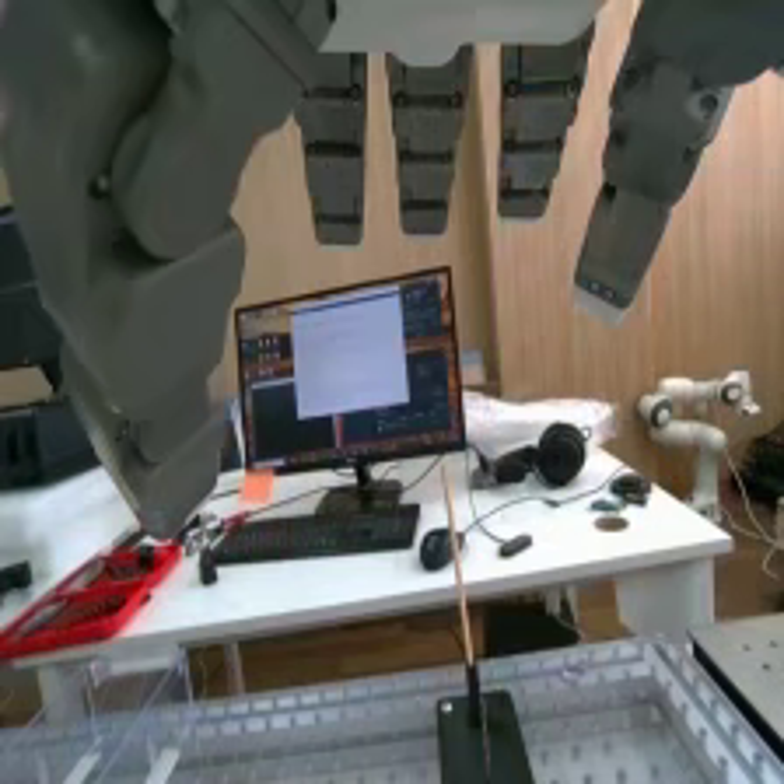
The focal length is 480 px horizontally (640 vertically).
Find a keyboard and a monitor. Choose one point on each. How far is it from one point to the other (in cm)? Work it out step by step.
Keyboard: pixel (390, 530), depth: about 97.1 cm
Monitor: pixel (358, 376), depth: about 114.5 cm
Offset across the image: about 25.1 cm
Depth offset = 114.5 - 97.1 = 17.4 cm
Straight-line distance = sqrt(offset across the image^2 + depth offset^2) = sqrt(25.1^2 + 17.4^2) = 30.5 cm
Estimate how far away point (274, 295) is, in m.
2.814
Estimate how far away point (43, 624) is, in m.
0.821
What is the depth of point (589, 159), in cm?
258.8
